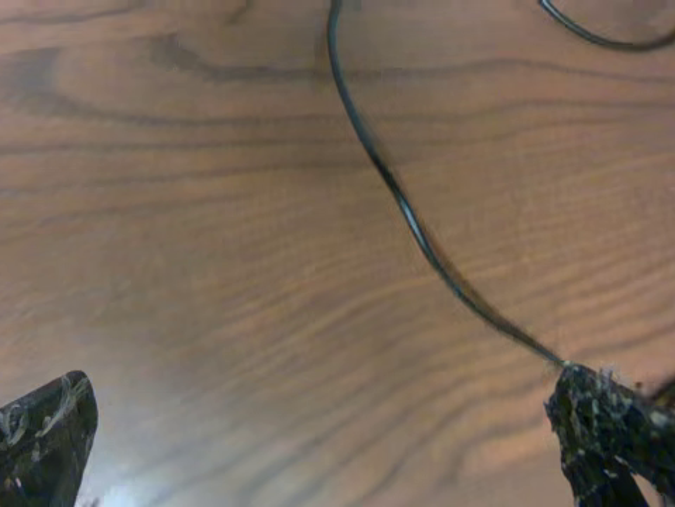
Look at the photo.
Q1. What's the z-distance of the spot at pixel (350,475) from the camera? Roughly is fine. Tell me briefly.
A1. 26 cm or so.

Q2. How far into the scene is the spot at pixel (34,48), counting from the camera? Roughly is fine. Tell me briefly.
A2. 23 cm.

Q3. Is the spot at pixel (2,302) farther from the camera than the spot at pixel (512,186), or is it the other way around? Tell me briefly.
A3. Looks like the spot at pixel (512,186).

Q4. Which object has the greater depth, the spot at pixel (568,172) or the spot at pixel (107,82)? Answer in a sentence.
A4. It would be the spot at pixel (568,172).

